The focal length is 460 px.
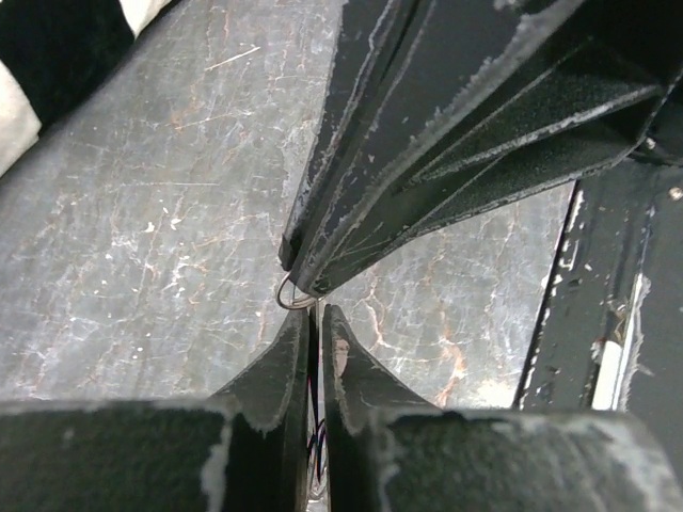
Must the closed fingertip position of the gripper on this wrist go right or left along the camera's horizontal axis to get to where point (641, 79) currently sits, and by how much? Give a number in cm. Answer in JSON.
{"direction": "right", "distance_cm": 6.0}

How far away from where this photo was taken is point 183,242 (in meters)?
0.423

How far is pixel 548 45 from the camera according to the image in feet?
0.246

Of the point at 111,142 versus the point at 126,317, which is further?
the point at 111,142

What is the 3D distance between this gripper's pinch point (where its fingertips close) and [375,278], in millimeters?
252

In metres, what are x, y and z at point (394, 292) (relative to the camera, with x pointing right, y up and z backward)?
(0.044, -0.031, -0.392)

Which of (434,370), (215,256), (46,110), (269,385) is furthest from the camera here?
(46,110)

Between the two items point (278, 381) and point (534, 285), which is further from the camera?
point (534, 285)

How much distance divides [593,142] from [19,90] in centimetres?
48.3

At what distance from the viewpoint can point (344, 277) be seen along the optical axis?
0.110m

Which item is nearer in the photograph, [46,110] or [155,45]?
[46,110]

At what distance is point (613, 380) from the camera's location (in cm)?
35.1

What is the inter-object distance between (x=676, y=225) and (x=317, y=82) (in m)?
0.368

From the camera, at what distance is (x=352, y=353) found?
10.2cm

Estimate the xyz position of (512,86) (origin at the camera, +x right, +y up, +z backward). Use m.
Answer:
(0.029, 0.029, -0.079)

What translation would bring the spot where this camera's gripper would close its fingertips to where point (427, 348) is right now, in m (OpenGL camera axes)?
(0.076, -0.054, -0.221)

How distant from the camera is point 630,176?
431 millimetres

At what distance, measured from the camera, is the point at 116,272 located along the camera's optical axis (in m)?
0.413

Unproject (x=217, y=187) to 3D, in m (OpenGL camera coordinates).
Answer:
(-0.123, 0.068, -0.449)

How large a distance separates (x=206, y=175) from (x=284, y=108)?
0.369 ft

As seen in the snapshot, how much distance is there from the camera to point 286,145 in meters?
0.468

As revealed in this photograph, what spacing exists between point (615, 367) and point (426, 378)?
14.2 centimetres

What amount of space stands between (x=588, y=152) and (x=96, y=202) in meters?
0.459

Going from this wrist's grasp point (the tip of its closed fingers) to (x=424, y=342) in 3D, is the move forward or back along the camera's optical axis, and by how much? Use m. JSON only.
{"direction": "forward", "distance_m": 0.223}

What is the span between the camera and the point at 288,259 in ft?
0.340

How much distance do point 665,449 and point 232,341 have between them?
0.327 metres

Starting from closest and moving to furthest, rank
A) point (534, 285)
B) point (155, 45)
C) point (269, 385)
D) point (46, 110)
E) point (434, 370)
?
point (269, 385), point (434, 370), point (534, 285), point (46, 110), point (155, 45)
